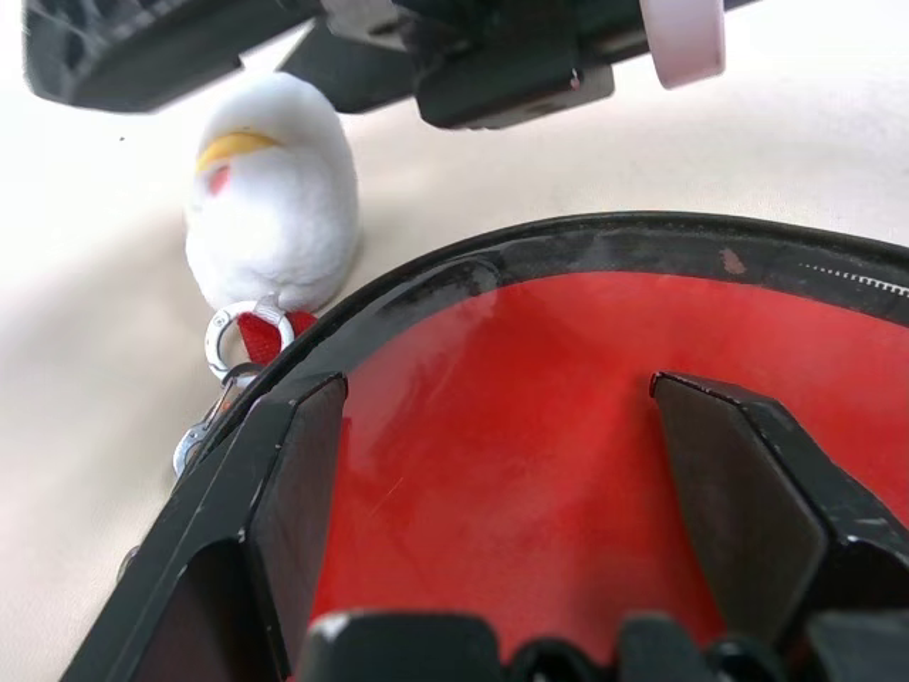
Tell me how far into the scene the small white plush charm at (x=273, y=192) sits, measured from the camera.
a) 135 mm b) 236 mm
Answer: a
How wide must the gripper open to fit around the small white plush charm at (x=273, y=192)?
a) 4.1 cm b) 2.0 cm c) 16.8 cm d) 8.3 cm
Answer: a
